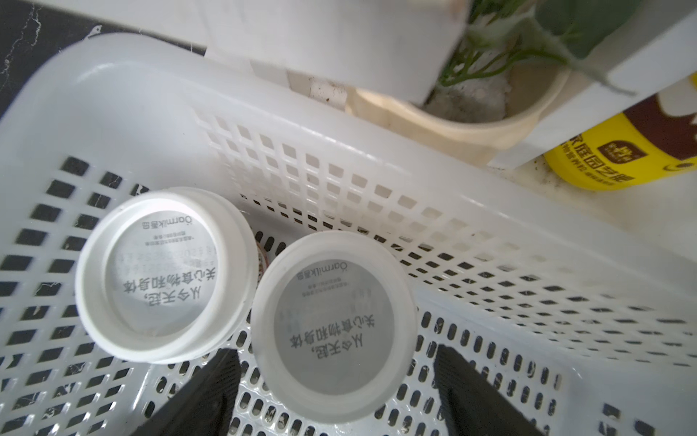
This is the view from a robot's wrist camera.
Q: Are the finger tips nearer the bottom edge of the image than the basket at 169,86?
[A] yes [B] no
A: [A]
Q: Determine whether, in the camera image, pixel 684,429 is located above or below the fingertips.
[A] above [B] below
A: [B]
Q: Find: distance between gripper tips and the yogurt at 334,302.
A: 0.8 inches
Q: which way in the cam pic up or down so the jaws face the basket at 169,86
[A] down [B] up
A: [B]
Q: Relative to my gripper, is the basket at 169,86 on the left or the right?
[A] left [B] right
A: [A]
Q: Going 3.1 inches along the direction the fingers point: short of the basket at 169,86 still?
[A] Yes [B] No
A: [B]
